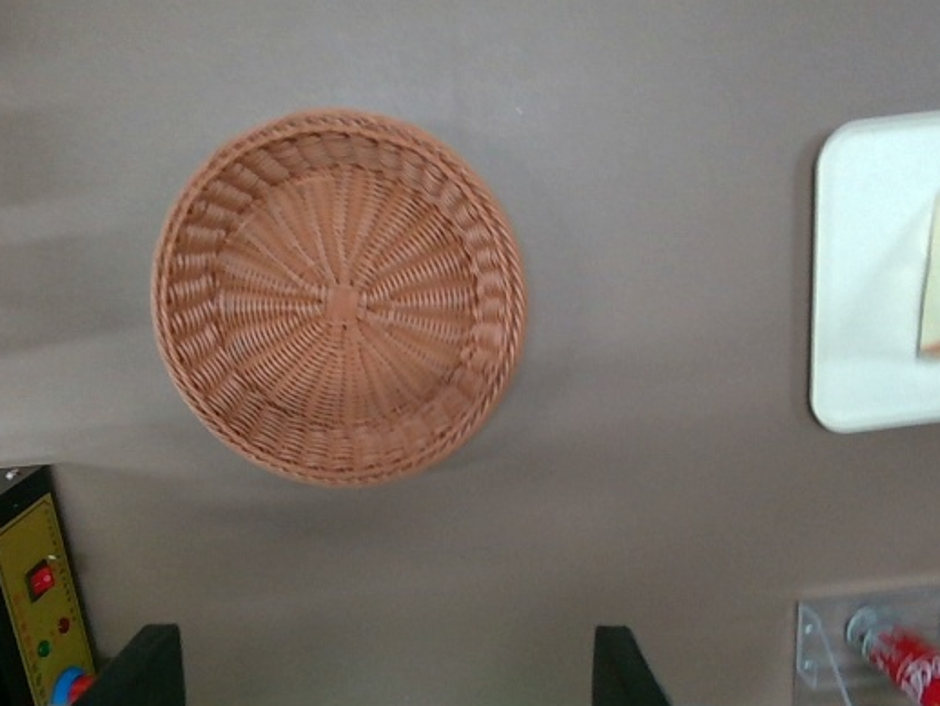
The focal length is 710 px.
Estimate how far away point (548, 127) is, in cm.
57.4
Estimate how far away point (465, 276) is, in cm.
58.7
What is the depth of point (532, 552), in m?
0.674
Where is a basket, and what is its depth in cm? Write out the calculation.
Location: (338, 294)
Endpoints: (339, 111), (339, 485)
Size in pixels = 485 - 111 = 374 px
True size ≈ 29.1 cm
Depth = focal length * true size / size in pixels = 710 * 29.1 / 374 = 55.2 cm
